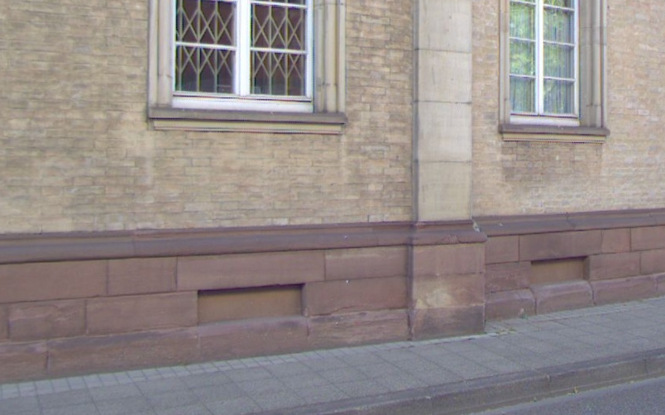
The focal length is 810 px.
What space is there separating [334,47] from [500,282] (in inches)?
108

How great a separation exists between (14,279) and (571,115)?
18.5ft

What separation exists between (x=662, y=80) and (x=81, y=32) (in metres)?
6.43

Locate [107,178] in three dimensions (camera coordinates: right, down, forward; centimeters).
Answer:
(-158, -21, 599)

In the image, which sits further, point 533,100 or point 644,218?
point 644,218

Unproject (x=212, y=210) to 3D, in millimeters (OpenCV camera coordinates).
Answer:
(-887, 15, 6297)

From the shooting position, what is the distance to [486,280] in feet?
25.1

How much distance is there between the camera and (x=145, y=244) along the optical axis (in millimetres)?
6031

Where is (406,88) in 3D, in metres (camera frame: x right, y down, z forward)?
(0.64, -0.98, 6.89)

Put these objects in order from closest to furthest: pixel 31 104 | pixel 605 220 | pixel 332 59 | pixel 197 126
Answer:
pixel 31 104
pixel 197 126
pixel 332 59
pixel 605 220

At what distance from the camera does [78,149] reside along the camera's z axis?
5930 millimetres

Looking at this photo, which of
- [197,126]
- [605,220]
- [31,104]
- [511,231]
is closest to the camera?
[31,104]

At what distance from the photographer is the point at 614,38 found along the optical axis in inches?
337

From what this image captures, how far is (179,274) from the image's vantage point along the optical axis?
6.17m

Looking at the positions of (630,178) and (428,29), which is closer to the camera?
(428,29)

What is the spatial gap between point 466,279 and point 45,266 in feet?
10.8

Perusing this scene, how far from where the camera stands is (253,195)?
254 inches

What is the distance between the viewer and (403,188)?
6907 mm

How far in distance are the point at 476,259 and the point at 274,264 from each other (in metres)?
1.78

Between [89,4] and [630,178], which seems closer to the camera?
[89,4]

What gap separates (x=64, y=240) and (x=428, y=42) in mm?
3220

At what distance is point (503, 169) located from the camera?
7799 millimetres

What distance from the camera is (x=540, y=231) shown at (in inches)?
314
